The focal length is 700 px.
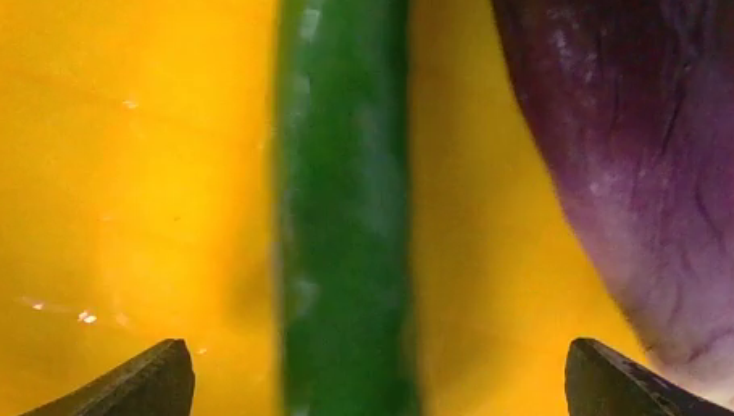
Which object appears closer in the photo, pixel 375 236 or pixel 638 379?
pixel 638 379

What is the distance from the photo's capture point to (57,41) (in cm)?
13.9

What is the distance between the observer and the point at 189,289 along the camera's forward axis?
156mm

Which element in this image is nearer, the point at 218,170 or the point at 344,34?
the point at 344,34

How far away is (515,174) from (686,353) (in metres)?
0.051

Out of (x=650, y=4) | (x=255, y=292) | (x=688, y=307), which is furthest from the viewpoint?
(x=255, y=292)

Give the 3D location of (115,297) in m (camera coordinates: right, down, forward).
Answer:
(-0.057, 0.020, 0.156)

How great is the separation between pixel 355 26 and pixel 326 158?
0.076ft

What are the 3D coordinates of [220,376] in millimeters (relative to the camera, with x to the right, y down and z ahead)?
(-35, 40, 163)

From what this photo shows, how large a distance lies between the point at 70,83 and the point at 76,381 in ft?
0.229

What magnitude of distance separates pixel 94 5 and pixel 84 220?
0.145 feet

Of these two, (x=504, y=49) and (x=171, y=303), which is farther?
(x=171, y=303)

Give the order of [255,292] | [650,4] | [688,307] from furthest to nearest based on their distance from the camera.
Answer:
[255,292]
[688,307]
[650,4]

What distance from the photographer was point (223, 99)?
0.143m

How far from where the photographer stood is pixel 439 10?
0.458ft

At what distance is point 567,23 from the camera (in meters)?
0.108

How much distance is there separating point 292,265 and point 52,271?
0.060 m

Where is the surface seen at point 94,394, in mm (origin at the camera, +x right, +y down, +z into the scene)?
(-42, 29, 106)

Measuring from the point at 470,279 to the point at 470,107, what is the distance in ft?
0.129

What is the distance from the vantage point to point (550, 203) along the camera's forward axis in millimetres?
153

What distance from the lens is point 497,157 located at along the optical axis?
0.149 m

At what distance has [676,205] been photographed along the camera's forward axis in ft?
0.385

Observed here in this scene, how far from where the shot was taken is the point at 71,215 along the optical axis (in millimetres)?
150
